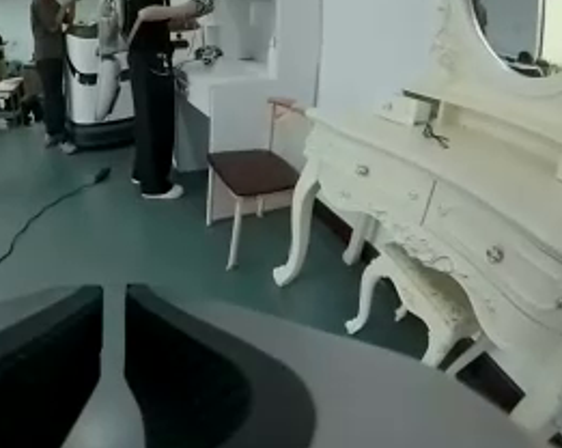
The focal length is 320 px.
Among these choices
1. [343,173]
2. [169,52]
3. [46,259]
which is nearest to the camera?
[343,173]

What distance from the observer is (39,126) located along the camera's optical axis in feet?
8.726

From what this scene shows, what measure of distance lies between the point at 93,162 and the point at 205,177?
2.993 feet

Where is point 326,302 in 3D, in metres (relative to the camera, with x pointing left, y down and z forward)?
(-0.200, 0.335, 1.546)

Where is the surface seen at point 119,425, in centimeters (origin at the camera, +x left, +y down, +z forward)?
(42.6, 66.3, 91.8)

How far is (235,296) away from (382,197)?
2.506 feet

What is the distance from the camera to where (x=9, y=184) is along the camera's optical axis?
1732 mm

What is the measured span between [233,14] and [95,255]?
1817 millimetres

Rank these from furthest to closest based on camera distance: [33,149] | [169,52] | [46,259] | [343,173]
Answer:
[33,149]
[169,52]
[46,259]
[343,173]

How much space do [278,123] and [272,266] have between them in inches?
27.31

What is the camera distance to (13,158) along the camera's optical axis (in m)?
2.039

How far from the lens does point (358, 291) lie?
1.627m

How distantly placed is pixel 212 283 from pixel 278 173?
0.579m

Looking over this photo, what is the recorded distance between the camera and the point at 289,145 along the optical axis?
1898 millimetres

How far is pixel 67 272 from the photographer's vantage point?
52.23 inches

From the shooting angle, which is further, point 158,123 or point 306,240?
point 158,123

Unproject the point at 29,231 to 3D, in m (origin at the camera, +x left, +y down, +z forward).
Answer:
(1.326, 0.116, 1.442)

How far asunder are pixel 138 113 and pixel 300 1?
1069 millimetres

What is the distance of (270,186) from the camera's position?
145.8 centimetres

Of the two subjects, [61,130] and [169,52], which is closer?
[169,52]

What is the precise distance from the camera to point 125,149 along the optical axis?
2445mm

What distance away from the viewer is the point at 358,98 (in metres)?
1.608

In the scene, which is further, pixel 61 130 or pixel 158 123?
pixel 61 130
